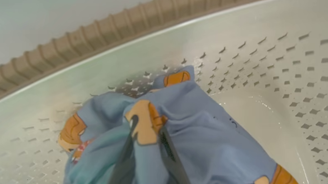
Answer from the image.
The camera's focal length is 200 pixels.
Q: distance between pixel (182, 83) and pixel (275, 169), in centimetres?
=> Close to 6.8 cm.
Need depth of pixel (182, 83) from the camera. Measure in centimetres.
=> 12.2 cm from the camera.
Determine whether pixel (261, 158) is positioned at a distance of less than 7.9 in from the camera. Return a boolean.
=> True
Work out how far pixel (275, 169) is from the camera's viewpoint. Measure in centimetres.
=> About 11.2 cm from the camera.
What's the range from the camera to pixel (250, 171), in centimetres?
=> Somewhere near 10.7 cm.
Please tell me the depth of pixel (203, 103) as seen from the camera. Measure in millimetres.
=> Depth: 121 mm.
